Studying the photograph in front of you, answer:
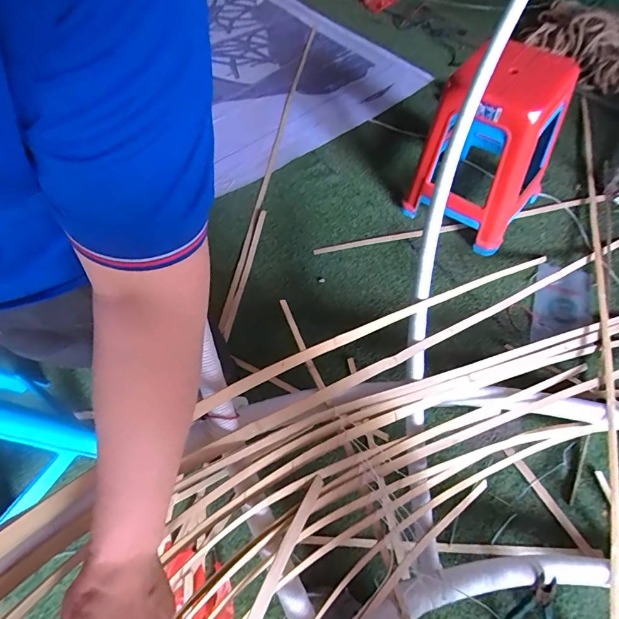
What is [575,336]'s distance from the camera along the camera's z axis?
122.3 cm

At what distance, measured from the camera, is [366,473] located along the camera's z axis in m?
0.752

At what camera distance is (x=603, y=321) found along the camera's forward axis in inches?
50.16

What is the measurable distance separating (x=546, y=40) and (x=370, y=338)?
4.833 ft

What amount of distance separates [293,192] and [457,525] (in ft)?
4.110

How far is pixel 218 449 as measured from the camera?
59.4 centimetres

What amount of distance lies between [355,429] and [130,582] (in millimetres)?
509

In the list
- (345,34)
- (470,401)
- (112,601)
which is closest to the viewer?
(112,601)

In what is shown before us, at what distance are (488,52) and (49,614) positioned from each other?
1736 mm

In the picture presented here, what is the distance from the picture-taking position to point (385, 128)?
5.502ft

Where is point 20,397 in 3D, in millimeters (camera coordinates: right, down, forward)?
(-746, 227, 1048)

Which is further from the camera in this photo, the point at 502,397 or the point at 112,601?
the point at 502,397

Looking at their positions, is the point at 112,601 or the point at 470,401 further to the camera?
the point at 470,401

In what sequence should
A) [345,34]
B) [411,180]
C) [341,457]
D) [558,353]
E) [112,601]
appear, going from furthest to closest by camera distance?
1. [345,34]
2. [411,180]
3. [558,353]
4. [341,457]
5. [112,601]

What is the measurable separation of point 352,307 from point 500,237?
567 millimetres

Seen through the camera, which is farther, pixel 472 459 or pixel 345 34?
pixel 345 34

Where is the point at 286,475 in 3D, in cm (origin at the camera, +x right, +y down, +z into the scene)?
(-3.7, 26.8, 65.4)

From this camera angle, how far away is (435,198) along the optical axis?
1.092 meters

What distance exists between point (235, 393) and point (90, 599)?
31.1 centimetres

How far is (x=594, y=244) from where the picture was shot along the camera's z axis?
139.2cm

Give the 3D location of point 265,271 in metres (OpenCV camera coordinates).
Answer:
(-0.155, -0.133, 1.438)

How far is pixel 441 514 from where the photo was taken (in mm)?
897

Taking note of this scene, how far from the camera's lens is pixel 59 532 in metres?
0.387
